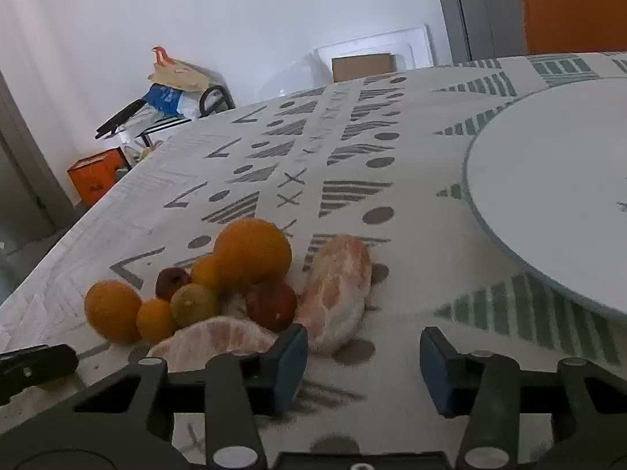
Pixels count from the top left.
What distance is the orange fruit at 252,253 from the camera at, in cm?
20.6 cm
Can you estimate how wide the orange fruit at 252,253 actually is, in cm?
4.0 cm
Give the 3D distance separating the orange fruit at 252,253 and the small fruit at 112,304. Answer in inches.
3.6 in
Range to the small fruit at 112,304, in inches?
8.2 in
